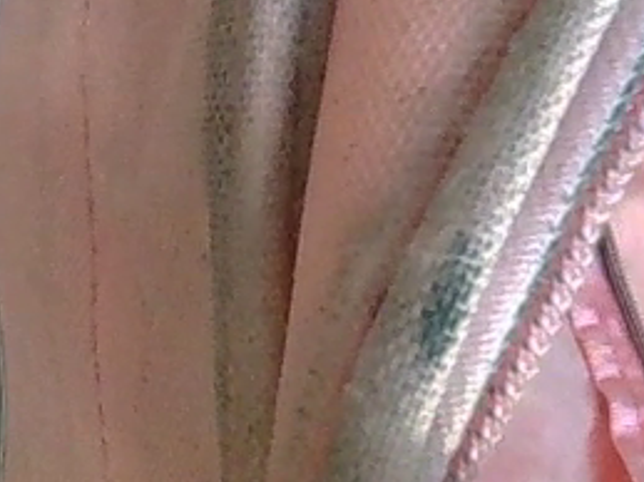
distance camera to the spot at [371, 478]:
6.4 cm
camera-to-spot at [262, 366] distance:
7.7 cm
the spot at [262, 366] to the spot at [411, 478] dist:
1.8 cm
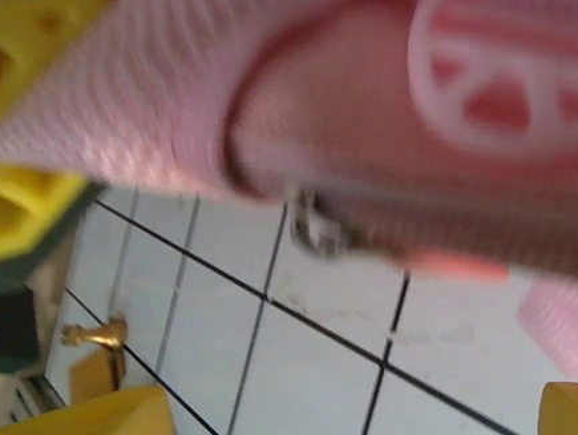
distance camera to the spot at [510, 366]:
20.7 cm
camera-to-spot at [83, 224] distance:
56.1 cm
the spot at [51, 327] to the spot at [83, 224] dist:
14.0 cm
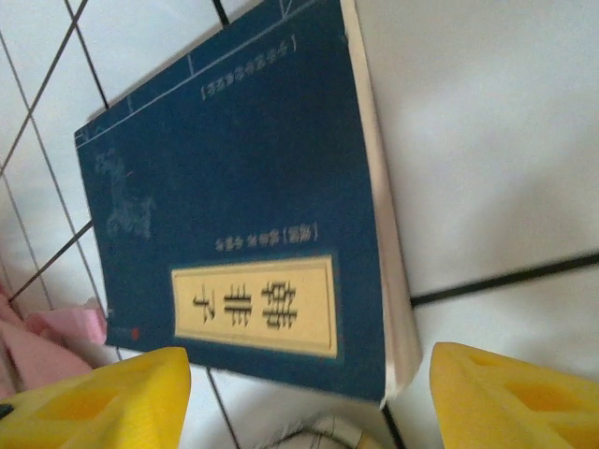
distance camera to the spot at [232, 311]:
14.5 cm
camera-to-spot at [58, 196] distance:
27.0 cm
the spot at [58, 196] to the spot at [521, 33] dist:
29.5 cm
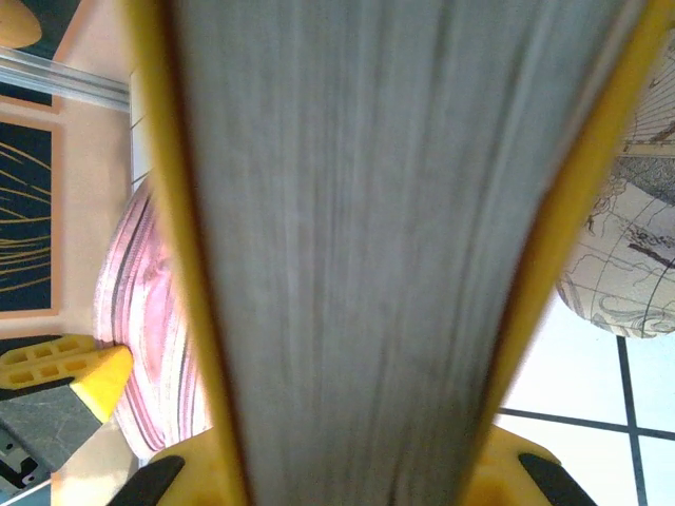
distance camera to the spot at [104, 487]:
72.4 cm
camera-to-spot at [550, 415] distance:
24.0 cm
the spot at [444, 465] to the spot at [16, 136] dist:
86.0 cm
